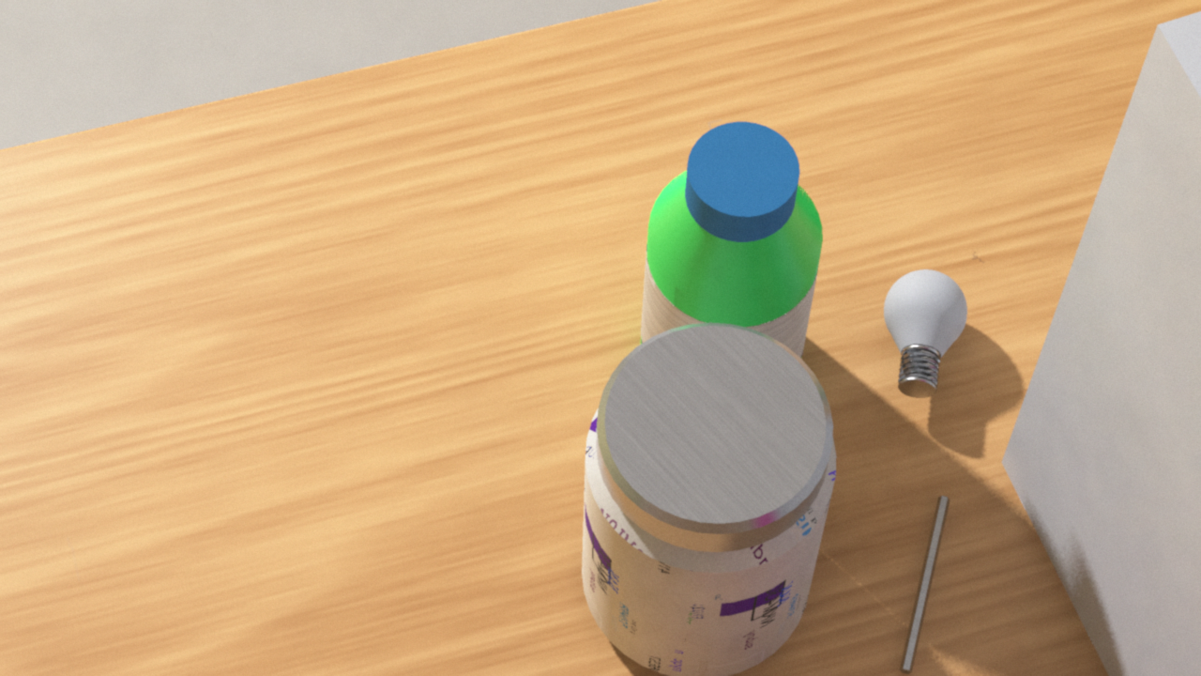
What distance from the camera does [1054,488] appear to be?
2.357ft

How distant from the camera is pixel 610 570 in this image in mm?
679

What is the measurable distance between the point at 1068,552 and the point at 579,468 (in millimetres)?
144

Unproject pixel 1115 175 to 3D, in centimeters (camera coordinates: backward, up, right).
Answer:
(-61.0, 3.9, 12.3)

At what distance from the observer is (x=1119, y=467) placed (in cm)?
66.5

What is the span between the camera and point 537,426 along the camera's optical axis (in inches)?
29.86

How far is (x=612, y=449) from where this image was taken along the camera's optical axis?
64.3cm

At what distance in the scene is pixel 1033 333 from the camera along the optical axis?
0.777 m

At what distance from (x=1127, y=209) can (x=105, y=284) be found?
326 millimetres

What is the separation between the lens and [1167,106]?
0.570 metres

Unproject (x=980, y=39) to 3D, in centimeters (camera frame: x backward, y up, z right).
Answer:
(-82.9, 9.7, 12.4)

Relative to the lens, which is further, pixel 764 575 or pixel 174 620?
pixel 174 620

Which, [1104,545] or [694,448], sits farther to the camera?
[1104,545]

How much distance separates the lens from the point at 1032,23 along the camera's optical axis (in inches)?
32.79

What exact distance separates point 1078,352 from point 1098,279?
0.034m

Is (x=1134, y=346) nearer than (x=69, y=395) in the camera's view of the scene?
Yes

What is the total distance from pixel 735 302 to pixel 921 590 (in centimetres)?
10.7
